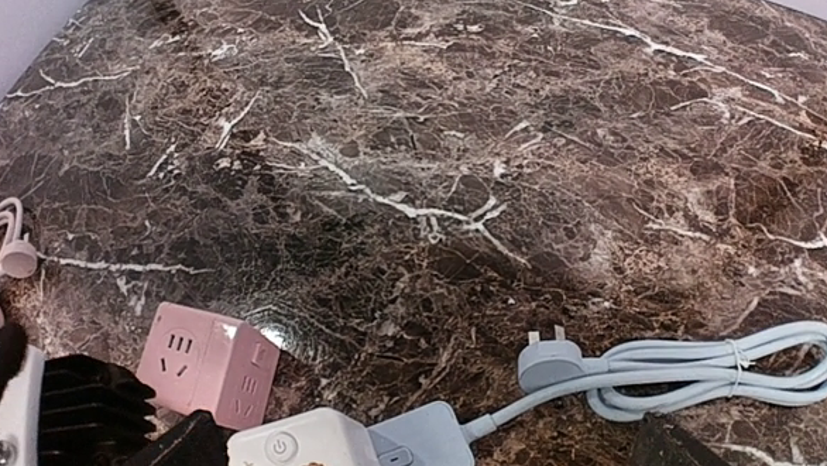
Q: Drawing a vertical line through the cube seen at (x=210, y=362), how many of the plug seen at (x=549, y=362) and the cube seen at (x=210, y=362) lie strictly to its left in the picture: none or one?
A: none
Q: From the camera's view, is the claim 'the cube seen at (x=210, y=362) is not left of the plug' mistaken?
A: yes
